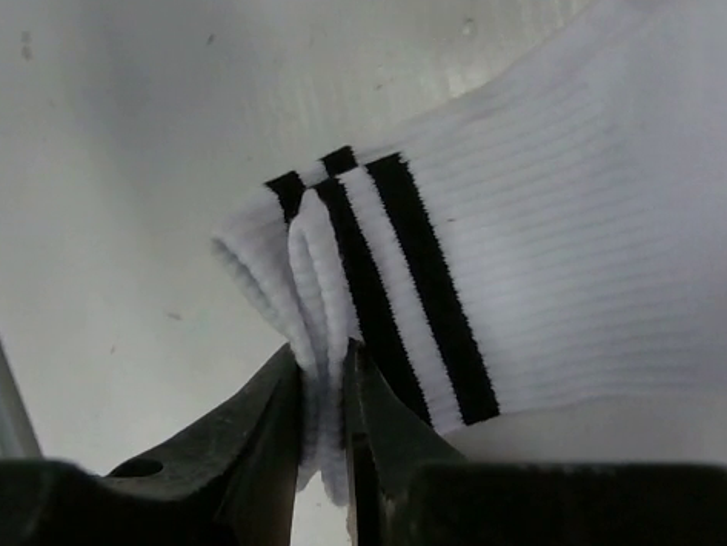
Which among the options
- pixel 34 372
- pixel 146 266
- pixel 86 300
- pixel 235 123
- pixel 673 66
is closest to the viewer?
pixel 673 66

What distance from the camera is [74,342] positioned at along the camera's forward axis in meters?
0.24

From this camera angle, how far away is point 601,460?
0.15 meters

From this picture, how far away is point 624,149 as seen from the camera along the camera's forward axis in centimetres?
12.8

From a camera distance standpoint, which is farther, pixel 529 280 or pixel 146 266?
pixel 146 266

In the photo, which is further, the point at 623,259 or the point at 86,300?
the point at 86,300

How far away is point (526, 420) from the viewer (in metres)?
0.16

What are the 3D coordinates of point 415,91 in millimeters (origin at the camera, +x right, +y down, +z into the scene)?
(13, -45, 150)

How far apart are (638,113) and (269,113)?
9.6 cm

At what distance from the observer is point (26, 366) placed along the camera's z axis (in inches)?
10.41

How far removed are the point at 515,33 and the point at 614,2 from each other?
0.02m

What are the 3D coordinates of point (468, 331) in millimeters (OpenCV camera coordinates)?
(25, 14, 147)

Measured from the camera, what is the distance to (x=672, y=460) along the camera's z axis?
14.6cm

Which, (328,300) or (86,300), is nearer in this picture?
(328,300)

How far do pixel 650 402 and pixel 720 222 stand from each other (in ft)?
0.15

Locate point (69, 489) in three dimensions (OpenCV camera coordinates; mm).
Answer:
(-17, 13, 35)

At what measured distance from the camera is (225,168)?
184mm

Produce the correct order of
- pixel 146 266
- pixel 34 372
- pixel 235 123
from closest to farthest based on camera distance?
pixel 235 123 < pixel 146 266 < pixel 34 372

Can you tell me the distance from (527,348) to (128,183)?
0.14 metres

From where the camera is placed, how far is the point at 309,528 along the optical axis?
0.21m

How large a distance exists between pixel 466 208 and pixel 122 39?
0.12m

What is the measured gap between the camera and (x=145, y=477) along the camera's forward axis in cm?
7.0

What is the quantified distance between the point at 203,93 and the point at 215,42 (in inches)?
0.60
